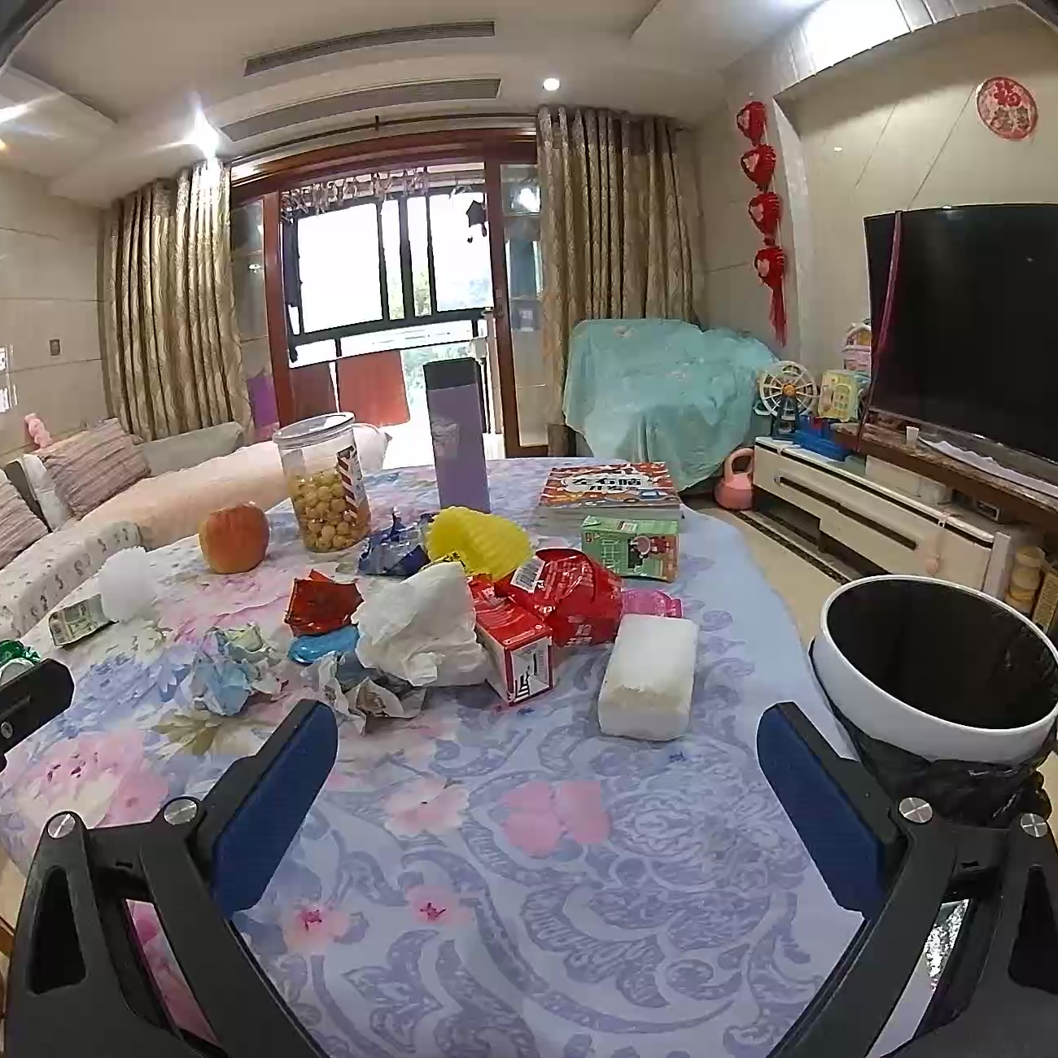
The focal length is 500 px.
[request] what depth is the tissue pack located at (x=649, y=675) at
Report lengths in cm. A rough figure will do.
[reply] ~25 centimeters
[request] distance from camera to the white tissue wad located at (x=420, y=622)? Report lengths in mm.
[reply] ~268 millimeters
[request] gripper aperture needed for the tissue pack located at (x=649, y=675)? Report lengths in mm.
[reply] ~46 millimeters
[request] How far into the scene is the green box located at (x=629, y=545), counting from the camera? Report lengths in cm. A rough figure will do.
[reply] ~39 centimeters
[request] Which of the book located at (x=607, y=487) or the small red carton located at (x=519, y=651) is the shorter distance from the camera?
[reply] the small red carton
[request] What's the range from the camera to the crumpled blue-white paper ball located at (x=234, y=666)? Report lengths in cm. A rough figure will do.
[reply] ~28 centimeters
